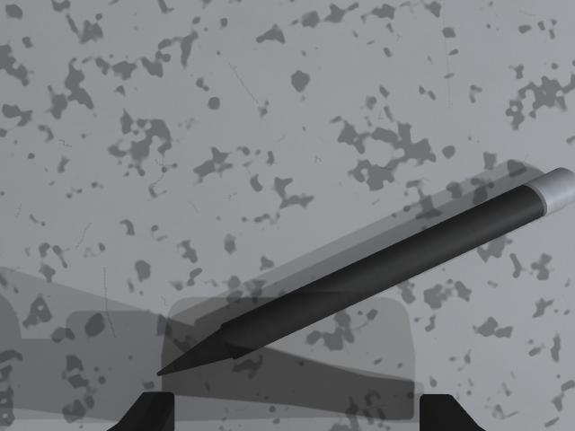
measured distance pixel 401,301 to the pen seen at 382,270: 17 millimeters.
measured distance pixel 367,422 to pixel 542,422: 52 millimeters.
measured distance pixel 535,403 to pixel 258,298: 88 millimeters.
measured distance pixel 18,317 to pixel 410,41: 139 millimeters.
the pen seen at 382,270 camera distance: 102 millimeters.
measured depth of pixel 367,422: 113 millimeters.
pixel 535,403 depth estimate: 114 millimeters.
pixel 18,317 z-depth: 111 millimeters.
